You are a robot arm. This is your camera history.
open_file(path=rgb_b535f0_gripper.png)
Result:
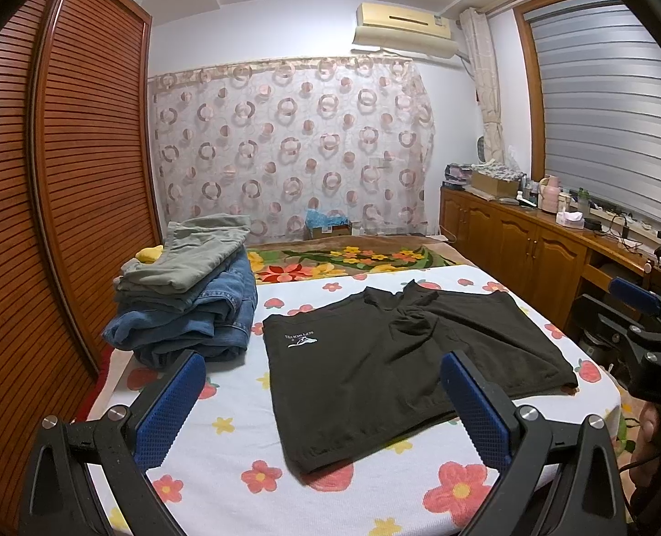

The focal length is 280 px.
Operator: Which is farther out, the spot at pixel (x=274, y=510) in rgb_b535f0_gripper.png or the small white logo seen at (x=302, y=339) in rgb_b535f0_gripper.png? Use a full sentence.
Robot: Of the spot at pixel (x=274, y=510) in rgb_b535f0_gripper.png and the small white logo seen at (x=302, y=339) in rgb_b535f0_gripper.png, the one with the larger depth is the small white logo seen at (x=302, y=339) in rgb_b535f0_gripper.png.
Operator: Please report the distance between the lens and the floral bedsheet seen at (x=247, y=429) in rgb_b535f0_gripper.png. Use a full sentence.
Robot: Looking through the camera, the floral bedsheet seen at (x=247, y=429) in rgb_b535f0_gripper.png is about 234 mm away.
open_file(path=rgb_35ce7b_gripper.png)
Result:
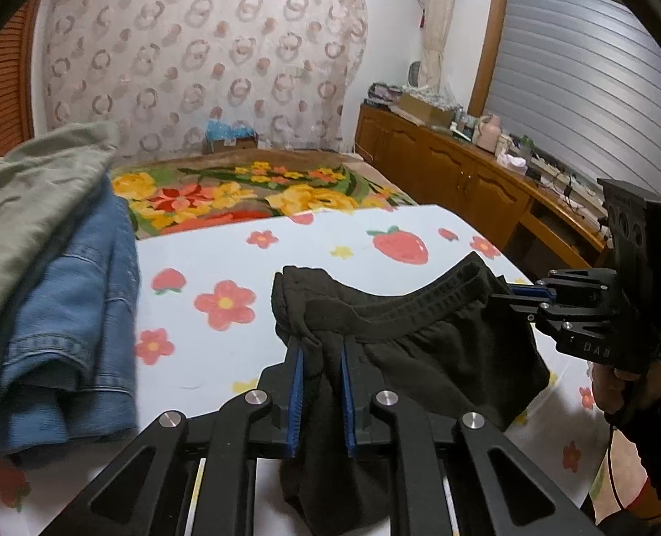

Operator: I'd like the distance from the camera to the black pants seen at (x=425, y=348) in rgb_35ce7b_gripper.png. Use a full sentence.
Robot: The black pants seen at (x=425, y=348) in rgb_35ce7b_gripper.png sits 170 mm from the camera.
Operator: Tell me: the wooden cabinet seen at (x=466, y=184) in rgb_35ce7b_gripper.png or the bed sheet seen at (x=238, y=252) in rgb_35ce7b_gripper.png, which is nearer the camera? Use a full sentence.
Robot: When the wooden cabinet seen at (x=466, y=184) in rgb_35ce7b_gripper.png and the bed sheet seen at (x=238, y=252) in rgb_35ce7b_gripper.png are compared by distance to the camera, the closer is the bed sheet.
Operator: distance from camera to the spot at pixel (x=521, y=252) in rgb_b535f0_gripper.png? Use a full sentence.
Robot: From where the picture was taken, the spot at pixel (x=521, y=252) in rgb_b535f0_gripper.png is about 1371 mm away.
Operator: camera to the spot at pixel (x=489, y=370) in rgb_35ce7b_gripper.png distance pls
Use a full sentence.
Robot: The spot at pixel (x=489, y=370) in rgb_35ce7b_gripper.png appears at a camera distance of 162 mm.
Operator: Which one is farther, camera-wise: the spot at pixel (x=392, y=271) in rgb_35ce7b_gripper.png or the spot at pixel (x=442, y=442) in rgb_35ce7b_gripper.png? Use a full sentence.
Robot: Of the spot at pixel (x=392, y=271) in rgb_35ce7b_gripper.png and the spot at pixel (x=442, y=442) in rgb_35ce7b_gripper.png, the one sitting further away is the spot at pixel (x=392, y=271) in rgb_35ce7b_gripper.png.
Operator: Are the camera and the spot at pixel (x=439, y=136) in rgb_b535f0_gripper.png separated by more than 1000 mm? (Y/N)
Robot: Y
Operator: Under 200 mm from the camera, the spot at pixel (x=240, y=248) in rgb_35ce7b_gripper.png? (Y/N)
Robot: N
